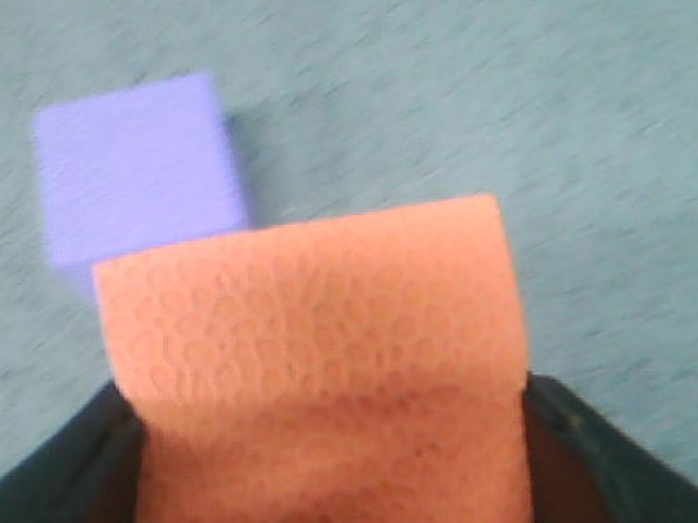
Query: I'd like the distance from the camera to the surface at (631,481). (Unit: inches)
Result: 3.4 inches
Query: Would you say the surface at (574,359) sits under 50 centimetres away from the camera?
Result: Yes
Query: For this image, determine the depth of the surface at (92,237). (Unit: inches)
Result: 9.7 inches
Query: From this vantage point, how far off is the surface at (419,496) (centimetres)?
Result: 10.6 centimetres
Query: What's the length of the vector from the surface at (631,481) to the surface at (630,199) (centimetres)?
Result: 23.6 centimetres
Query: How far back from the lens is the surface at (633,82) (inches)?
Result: 12.8 inches
